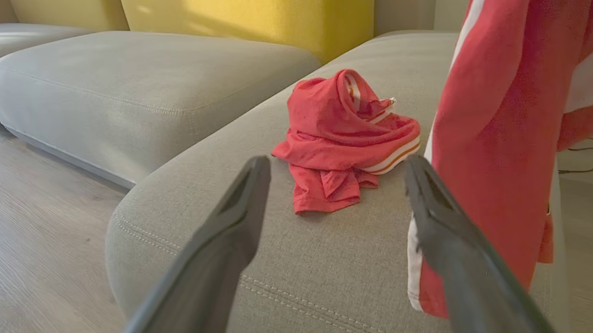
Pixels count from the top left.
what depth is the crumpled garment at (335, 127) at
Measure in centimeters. roughly 37.6 cm
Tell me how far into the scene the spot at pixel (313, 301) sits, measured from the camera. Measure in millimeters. roughly 328 mm
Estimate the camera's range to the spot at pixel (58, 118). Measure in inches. roughly 40.6 in
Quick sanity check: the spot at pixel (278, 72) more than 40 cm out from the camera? yes
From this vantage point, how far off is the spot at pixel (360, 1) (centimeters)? roughly 105.2 cm
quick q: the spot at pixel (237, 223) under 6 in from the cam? yes
